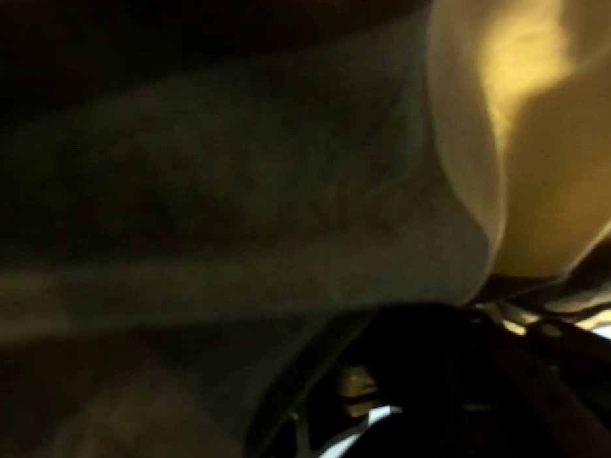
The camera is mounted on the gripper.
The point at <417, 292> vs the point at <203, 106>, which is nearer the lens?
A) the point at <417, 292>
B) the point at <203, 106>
B

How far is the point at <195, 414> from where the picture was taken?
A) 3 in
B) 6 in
A

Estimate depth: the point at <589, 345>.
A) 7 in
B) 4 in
B

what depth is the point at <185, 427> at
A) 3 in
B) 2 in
A

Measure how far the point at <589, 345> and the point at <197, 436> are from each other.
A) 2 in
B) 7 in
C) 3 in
C

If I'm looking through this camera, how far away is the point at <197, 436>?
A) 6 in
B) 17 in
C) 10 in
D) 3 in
D

